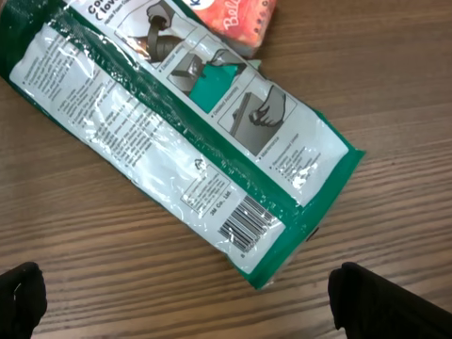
Question: Does aligning the hand with the package located at 240,159 involve moving right? (Y/N)
Answer: Y

Question: remaining TCP advance to the package located at 240,159?
Answer: 13.5 centimeters

